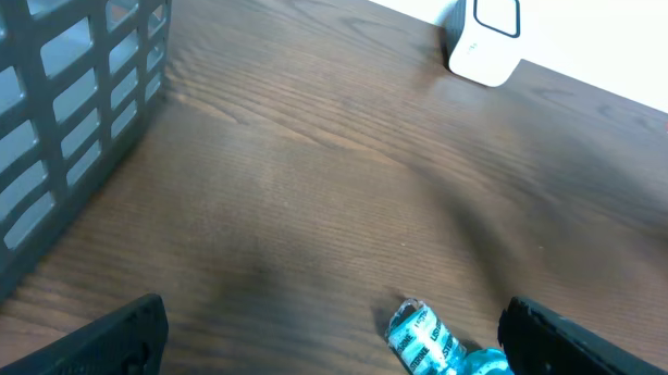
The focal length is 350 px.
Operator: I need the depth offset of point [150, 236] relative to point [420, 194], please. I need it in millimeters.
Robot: -102 millimeters
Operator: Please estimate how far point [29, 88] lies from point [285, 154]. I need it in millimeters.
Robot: 179 millimeters
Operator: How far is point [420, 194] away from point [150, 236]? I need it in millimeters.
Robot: 213 millimeters
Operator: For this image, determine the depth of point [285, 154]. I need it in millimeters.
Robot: 285 millimeters
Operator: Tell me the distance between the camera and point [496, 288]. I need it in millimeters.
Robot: 277 millimeters
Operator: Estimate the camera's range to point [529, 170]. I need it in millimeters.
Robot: 394 millimeters
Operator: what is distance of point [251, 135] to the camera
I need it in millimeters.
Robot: 286 millimeters
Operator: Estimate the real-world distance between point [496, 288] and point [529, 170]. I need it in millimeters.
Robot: 178 millimeters
